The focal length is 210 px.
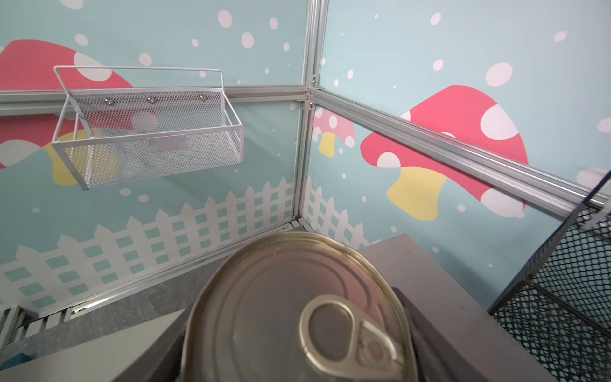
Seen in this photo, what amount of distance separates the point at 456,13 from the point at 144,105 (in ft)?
1.80

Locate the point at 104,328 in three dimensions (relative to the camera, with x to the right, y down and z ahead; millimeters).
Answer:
(-422, 293, 459)

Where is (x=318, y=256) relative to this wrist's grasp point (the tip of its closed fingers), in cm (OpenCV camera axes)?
(0.9, -1.9, 0.2)

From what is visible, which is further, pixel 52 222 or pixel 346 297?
pixel 52 222

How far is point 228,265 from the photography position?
0.09 meters

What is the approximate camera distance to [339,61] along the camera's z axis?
20.38 inches

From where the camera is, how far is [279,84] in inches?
22.31

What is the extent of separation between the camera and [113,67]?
352 mm

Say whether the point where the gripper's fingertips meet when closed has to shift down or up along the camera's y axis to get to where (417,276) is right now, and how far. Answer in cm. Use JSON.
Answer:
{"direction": "down", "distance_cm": 3.9}

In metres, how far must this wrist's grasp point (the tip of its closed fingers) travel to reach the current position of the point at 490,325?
0.20

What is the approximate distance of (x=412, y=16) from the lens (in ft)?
1.19

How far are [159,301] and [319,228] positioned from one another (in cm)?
48.1

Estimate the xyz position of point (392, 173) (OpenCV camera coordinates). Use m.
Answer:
(0.198, -0.018, 0.458)

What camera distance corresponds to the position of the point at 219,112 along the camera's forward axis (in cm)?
48.8

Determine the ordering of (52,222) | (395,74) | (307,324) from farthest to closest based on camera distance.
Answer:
(52,222) > (395,74) > (307,324)

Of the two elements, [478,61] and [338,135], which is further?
[338,135]

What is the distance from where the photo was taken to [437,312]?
0.19 meters

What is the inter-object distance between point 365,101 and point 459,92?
7.19 inches

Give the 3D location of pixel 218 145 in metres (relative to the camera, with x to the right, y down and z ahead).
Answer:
(-0.148, -0.062, 0.387)

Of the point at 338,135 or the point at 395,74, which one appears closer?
the point at 395,74

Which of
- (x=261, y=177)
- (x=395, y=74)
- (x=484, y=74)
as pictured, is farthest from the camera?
(x=261, y=177)

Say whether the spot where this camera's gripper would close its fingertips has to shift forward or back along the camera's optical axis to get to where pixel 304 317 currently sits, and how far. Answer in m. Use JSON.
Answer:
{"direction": "back", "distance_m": 0.023}

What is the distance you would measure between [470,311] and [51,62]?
0.64 metres

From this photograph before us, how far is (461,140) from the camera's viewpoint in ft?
1.11

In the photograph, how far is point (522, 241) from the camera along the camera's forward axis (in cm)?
30.3

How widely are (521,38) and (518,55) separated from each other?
19 millimetres

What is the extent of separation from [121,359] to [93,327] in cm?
48.6
